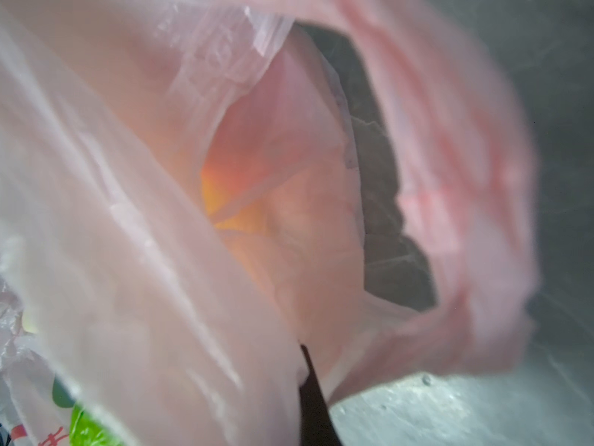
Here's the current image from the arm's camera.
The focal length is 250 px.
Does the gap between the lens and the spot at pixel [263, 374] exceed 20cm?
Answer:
no
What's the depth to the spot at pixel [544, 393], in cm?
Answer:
10.1cm
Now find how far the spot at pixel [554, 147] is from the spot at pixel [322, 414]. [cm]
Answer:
11.8cm
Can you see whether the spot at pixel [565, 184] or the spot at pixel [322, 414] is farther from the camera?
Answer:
the spot at pixel [565, 184]
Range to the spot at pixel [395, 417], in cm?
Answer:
12.7cm
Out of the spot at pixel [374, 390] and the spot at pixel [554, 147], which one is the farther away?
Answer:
the spot at pixel [374, 390]
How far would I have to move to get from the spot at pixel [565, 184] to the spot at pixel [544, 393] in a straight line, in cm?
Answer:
7.6cm
